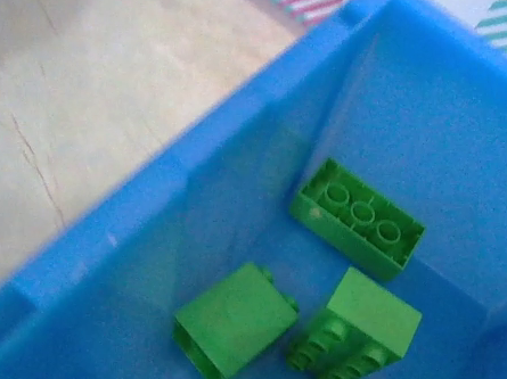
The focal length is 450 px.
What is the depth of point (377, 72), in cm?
19.1
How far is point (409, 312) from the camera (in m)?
0.16
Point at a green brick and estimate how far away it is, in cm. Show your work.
Location: (335, 205)
Edges: (307, 184), (409, 259)
Span in pixels = √((409 − 307)² + (259 − 184)²) = 127 px
Actual span ≈ 6.4 cm
Depth = focal length × actual span ÷ span in pixels = 450 × 6.4 ÷ 127 = 22.7 cm
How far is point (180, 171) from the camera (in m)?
0.10
